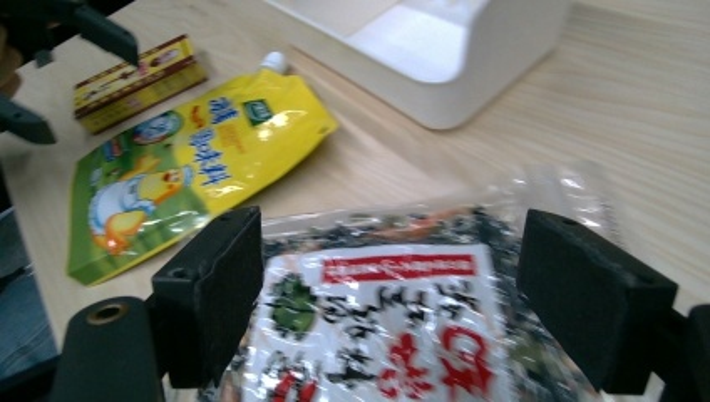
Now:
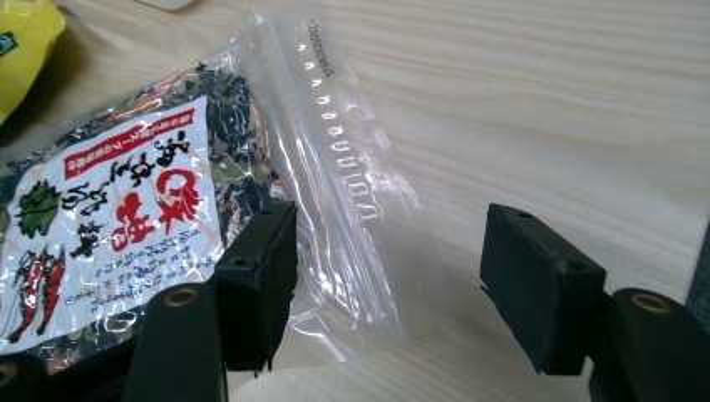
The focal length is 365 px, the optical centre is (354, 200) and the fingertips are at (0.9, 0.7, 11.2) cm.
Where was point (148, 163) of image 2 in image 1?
[427, 306]
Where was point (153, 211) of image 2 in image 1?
[433, 367]
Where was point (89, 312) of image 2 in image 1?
out of view
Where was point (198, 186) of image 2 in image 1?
[491, 358]
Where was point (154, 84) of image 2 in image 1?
[425, 211]
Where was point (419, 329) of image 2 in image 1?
out of view
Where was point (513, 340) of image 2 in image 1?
out of view
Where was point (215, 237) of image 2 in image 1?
out of view
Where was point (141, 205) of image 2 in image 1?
[418, 353]
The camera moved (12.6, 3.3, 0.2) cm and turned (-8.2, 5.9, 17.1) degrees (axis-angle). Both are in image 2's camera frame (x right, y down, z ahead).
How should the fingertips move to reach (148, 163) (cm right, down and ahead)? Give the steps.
Match in image 1: (427, 306)
Lens distortion: small
Without the rotation = (427, 306) rotated by (8.2, -5.9, -17.1) degrees = (407, 231)
Parallax in x = 407 - 148 = 259 px
Pixels from centre = 407 - 354 = 53 px
Depth = (focal length * move right - pixels from centre * move ahead) / parallax = (365 * 12.6 - 53 * 0.2) / 259 = (4599 - 10.6) / 259 = 4588.4 / 259 = 17.7 cm
Right of the camera = (x - centre x) * depth / focal length = (148 - 354) * 17.7 / 365 = -10.0 cm
Down from the camera = (y - centre y) * depth / focal length = (163 - 200) * 17.7 / 365 = -1.8 cm
From the fingertips = (right, down, depth) - fingertips = (-10.0, -1.8, 17.7) - (0.9, 0.7, 11.2) = (-10.9, -2.5, 6.5) cm
Between the fingers? no
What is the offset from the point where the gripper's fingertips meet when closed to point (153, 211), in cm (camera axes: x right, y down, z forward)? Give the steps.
Match in image 1: (433, 367)
Lens distortion: small
Without the rotation = (433, 367) rotated by (8.2, -5.9, -17.1) degrees = (427, 283)
Parallax in x = 427 - 153 = 274 px
Pixels from centre = 427 - 354 = 73 px
Depth = (focal length * move right - pixels from centre * move ahead) / parallax = (365 * 12.6 - 73 * 0.2) / 274 = (4599 - 14.6) / 274 = 4584.4 / 274 = 16.7 cm
Right of the camera = (x - centre x) * depth / focal length = (153 - 354) * 16.7 / 365 = -9.2 cm
Down from the camera = (y - centre y) * depth / focal length = (211 - 200) * 16.7 / 365 = 0.5 cm
From the fingertips = (right, down, depth) - fingertips = (-9.2, 0.5, 16.7) - (0.9, 0.7, 11.2) = (-10.1, -0.2, 5.5) cm
Between the fingers? no
